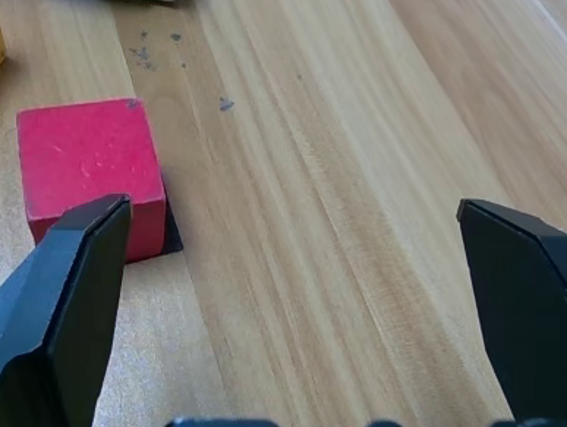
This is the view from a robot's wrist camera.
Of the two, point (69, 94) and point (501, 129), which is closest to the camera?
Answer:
Point (69, 94).
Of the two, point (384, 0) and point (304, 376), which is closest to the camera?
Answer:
Point (304, 376).
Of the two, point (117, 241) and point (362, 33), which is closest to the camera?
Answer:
Point (117, 241).
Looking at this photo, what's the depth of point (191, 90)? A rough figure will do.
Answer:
24 centimetres.
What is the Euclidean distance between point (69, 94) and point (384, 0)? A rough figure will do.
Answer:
16 centimetres.
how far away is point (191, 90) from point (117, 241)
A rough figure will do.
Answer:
14 centimetres.
